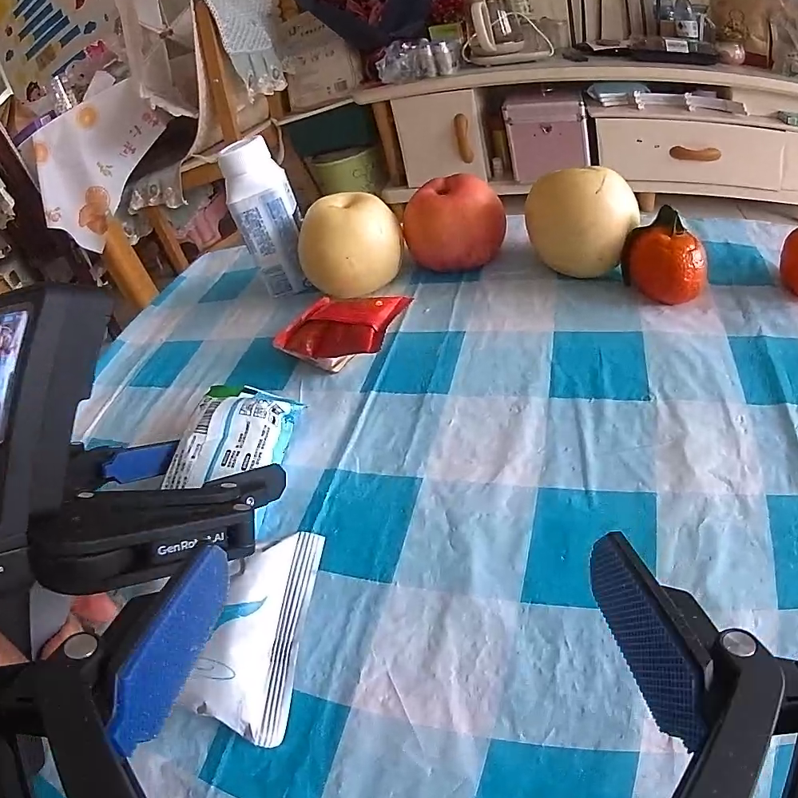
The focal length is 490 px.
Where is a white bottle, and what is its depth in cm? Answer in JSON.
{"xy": [262, 206], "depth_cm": 33.8}
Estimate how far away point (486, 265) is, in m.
0.358
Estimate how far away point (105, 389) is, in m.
0.380
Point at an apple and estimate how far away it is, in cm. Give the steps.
Pixel: (453, 220)
Opposite edges: (402, 229), (505, 217)
Span in the image = √((505 - 402)² + (229 - 217)²) = 104 px
Actual span ≈ 7.5 cm
Distance = focal length × actual span / span in the image = 490 × 7.5 / 104 = 35.3 cm
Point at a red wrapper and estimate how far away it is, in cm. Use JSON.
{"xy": [333, 328], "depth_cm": 29.4}
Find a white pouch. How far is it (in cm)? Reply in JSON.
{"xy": [244, 671], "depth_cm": 16.6}
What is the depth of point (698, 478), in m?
0.197
